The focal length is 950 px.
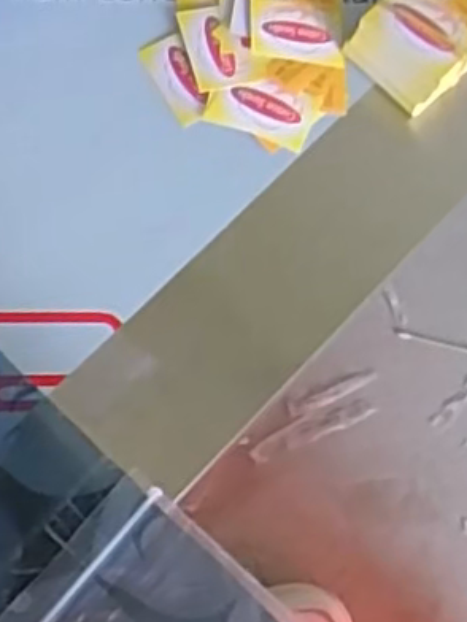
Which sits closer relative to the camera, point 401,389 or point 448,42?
point 448,42

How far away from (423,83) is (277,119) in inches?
2.28

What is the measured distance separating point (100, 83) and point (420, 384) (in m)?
0.542

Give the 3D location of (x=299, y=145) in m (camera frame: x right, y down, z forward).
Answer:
(0.025, -0.065, 0.375)

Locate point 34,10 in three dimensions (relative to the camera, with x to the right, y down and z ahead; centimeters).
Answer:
(-8.2, -12.5, 38.4)

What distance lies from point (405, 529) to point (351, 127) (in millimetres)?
499

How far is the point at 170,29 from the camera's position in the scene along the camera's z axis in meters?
0.385

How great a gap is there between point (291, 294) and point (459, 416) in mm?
530

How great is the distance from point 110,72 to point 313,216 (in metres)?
0.100

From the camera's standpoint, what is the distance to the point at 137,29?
0.384 meters

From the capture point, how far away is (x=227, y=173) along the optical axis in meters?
0.367

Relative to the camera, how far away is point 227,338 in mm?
343

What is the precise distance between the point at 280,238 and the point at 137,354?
0.070 m

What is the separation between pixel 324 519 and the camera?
791mm

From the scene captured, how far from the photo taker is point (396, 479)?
818mm

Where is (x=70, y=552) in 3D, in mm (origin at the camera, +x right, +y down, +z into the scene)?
(-48, 71, 278)

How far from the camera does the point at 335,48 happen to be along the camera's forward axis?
39.1cm

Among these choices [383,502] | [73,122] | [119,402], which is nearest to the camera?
[119,402]

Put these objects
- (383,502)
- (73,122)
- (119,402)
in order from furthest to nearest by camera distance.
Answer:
1. (383,502)
2. (73,122)
3. (119,402)

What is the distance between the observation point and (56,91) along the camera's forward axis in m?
0.373

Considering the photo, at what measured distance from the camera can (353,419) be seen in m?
0.829

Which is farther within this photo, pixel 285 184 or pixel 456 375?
pixel 456 375

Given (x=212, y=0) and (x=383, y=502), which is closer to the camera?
(x=212, y=0)
